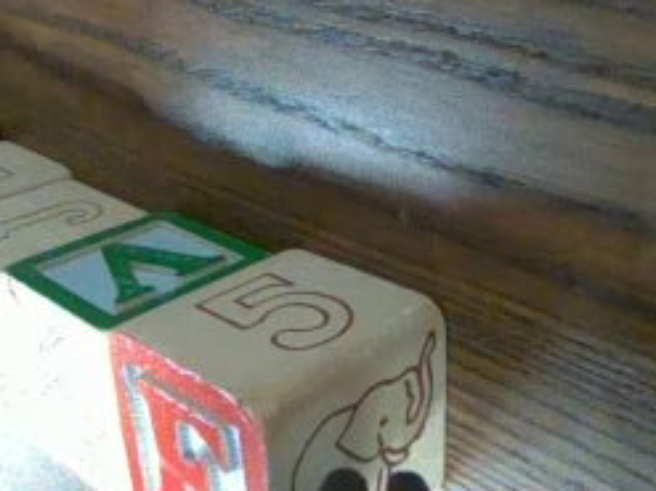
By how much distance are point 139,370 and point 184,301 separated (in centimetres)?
1.1

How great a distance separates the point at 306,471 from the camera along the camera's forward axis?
0.322 ft

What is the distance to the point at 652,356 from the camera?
0.089 meters

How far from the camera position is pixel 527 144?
0.299 ft

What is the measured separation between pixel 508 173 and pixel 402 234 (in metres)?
0.020

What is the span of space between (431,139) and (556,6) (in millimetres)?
23

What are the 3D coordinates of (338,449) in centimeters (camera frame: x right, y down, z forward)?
(0.1, 2.3, 10.1)

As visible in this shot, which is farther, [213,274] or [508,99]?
[213,274]

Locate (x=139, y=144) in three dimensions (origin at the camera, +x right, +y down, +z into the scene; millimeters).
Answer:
(-32, -18, 149)

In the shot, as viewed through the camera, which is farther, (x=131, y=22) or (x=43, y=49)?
(x=43, y=49)

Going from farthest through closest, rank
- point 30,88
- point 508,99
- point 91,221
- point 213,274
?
point 30,88 > point 91,221 > point 213,274 > point 508,99

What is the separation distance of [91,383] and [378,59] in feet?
0.189

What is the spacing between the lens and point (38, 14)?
6.30 inches

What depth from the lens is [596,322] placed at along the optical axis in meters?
0.092

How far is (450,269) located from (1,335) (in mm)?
73

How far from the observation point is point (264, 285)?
0.116 m

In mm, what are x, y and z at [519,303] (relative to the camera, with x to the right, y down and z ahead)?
(22, 7, 99)

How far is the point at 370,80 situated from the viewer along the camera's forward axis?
0.104 m

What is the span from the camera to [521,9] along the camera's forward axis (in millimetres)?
86

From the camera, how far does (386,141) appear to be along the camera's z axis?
106mm

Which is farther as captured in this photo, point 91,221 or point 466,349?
point 91,221

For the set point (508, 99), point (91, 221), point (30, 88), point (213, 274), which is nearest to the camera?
point (508, 99)

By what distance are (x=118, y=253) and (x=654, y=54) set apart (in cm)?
8.4
